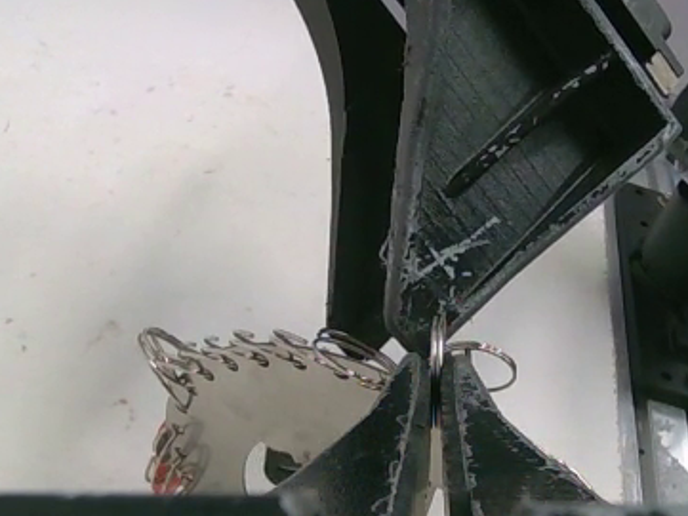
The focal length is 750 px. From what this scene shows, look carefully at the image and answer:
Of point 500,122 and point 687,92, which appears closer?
point 500,122

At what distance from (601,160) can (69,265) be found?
265 mm

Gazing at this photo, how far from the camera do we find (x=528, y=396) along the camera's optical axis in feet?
1.15

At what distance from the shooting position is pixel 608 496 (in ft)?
1.04

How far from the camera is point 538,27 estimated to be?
0.17m

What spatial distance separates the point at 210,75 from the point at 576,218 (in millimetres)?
393

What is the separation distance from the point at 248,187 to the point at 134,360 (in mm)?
138

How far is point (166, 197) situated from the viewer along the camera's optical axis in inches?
16.10

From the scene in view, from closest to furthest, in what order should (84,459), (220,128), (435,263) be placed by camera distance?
1. (435,263)
2. (84,459)
3. (220,128)

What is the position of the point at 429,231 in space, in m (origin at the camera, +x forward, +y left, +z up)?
(0.159, -0.019, 0.006)

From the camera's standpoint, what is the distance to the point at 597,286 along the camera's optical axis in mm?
426

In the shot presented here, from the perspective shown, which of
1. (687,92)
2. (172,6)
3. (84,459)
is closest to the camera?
(84,459)

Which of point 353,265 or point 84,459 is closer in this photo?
point 353,265

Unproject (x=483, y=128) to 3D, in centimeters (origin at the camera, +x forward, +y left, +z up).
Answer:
(16.5, -3.1, 2.9)

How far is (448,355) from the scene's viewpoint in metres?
0.14

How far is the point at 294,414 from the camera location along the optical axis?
0.19 metres

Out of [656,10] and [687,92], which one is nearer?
[656,10]

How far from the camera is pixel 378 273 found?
19.9 cm

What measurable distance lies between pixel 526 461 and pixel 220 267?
0.985ft

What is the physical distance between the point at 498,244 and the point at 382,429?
7.3cm

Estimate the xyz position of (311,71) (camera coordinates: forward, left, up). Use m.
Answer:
(0.547, 0.022, 0.134)

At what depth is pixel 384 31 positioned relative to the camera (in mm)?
209

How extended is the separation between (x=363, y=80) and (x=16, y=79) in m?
0.33
